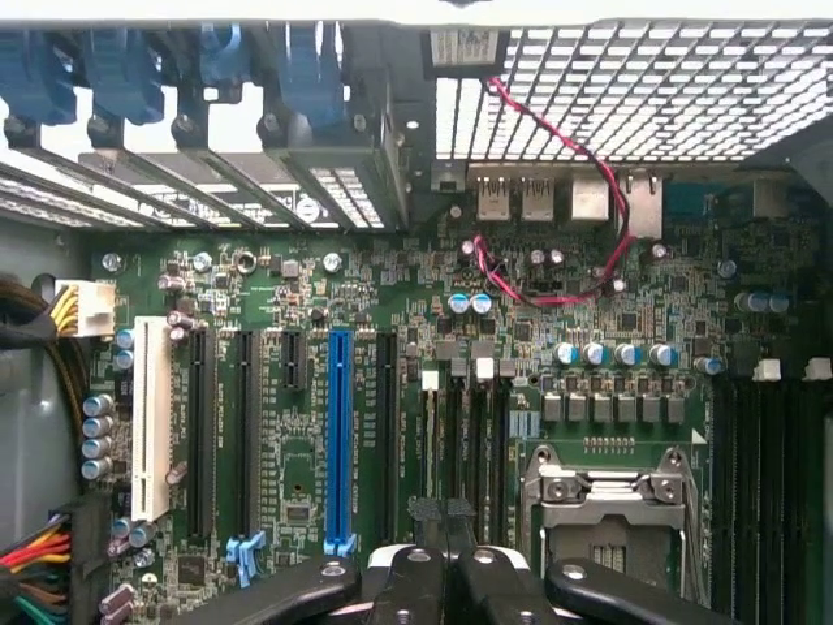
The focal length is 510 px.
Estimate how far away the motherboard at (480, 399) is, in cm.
21.9
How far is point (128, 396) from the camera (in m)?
0.224
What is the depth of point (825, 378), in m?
0.203
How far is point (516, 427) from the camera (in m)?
0.223
